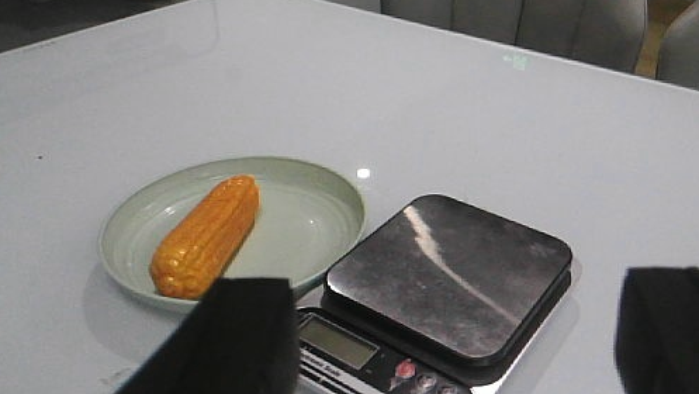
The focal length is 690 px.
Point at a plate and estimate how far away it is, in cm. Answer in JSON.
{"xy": [310, 221], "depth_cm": 57.5}
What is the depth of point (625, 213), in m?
0.62
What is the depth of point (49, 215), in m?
0.58
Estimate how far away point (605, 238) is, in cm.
58.4
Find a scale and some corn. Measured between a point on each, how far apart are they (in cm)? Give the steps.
Scale: pixel (419, 322), depth ≈ 43.0 cm
Corn: pixel (197, 249), depth ≈ 47.7 cm
Difference in the image plane ≈ 15.8 cm
Depth difference = 47.7 - 43.0 = 4.7 cm
Distance = sqrt(difference in the image plane^2 + depth difference^2) = sqrt(15.8^2 + 4.7^2) = 16.5 cm
